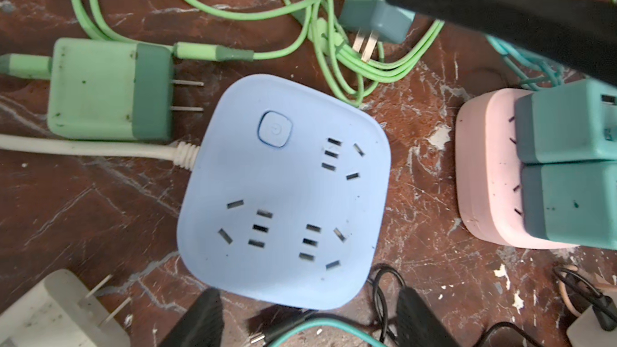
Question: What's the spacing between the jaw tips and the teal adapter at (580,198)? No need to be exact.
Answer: approximately 160 millimetres

